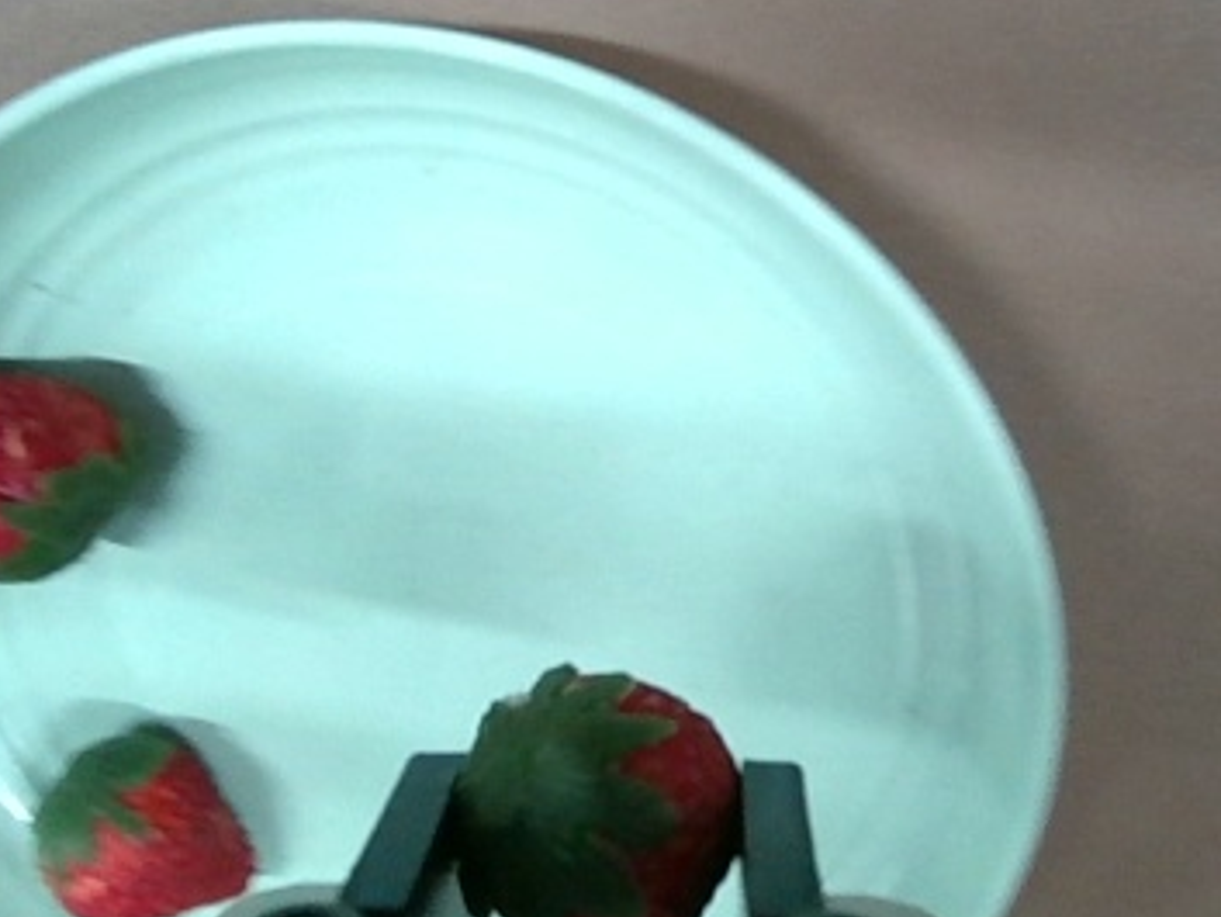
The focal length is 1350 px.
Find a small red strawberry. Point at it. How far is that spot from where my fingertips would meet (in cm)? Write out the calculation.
Where the fingertips would meet: at (601, 885), depth: about 16.4 cm
Small red strawberry: at (140, 839), depth: about 22.0 cm
Forward = object depth - fingertip depth = 22.0 - 16.4 = 5.6 cm
Right of the fingertips: about -8.0 cm
Down from the fingertips: about 1.4 cm
Total distance = sqrt(forward^2 + right^2 + down^2) = sqrt(5.6^2 + (-8.0)^2 + 1.4^2) = 9.9 cm
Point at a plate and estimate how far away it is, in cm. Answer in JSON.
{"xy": [530, 378], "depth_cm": 20.7}
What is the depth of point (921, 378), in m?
0.183
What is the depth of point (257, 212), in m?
0.201
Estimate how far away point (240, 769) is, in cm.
23.8
